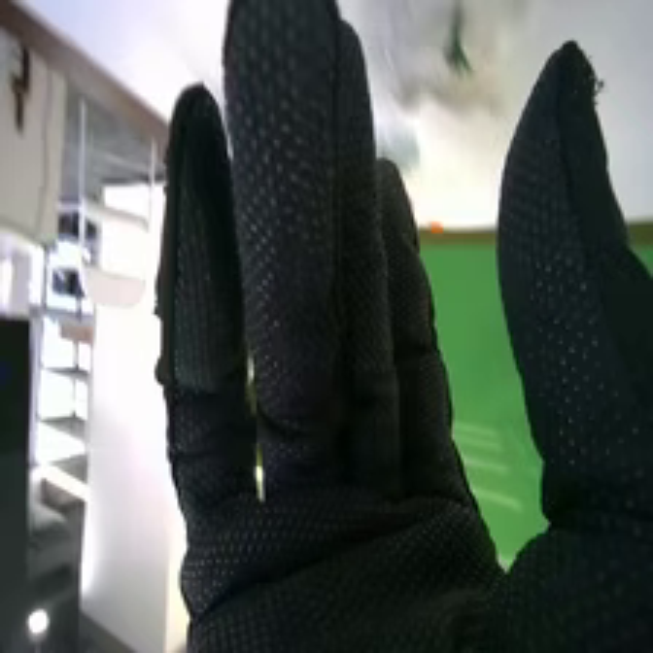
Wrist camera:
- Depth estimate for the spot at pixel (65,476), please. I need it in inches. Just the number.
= 155.3
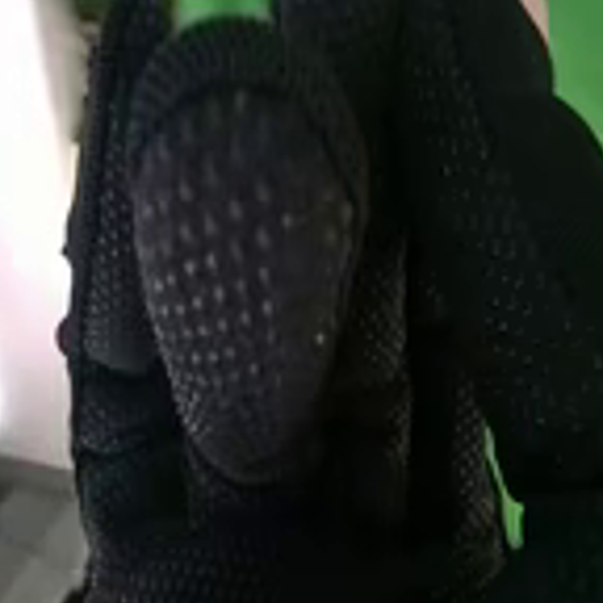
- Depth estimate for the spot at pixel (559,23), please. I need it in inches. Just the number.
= 39.4
